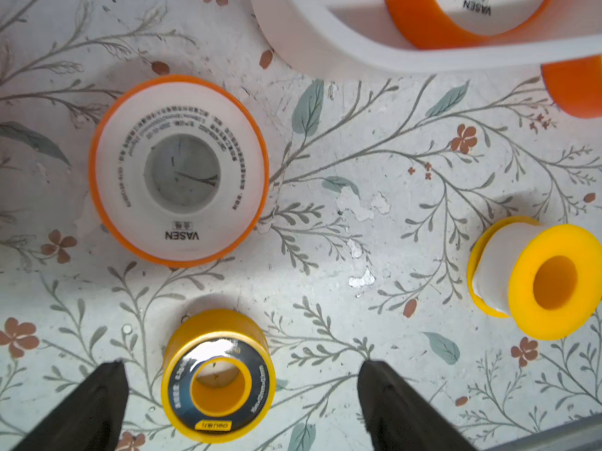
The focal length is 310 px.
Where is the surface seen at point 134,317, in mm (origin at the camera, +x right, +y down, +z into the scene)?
(-82, 42, 144)

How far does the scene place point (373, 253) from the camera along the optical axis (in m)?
0.18

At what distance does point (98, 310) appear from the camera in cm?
13.8

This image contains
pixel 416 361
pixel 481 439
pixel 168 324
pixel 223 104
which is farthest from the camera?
pixel 481 439

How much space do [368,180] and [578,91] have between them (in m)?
0.12

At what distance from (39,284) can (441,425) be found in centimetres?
16.1

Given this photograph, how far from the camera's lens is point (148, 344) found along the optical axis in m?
0.15

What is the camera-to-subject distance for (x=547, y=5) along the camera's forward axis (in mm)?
152

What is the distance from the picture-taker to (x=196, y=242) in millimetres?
127

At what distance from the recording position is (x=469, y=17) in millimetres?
143

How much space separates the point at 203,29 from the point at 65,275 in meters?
0.13

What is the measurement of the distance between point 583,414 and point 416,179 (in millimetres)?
194

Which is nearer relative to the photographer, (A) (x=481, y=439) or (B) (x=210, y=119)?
(B) (x=210, y=119)

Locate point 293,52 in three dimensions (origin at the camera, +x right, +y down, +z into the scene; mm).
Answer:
(-4, -72, 134)

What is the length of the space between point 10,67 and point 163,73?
64 millimetres

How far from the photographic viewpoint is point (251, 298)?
0.525ft

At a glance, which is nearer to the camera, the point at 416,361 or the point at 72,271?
the point at 72,271

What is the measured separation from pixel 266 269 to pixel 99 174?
8.8 centimetres

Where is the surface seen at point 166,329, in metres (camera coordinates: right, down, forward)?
(-0.068, 0.049, 0.150)

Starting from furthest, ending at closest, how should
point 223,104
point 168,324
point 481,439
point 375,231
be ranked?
point 481,439 → point 375,231 → point 168,324 → point 223,104

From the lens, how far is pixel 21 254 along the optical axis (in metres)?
0.12

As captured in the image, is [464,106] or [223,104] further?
[464,106]

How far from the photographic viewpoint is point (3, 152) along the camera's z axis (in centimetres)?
11.6
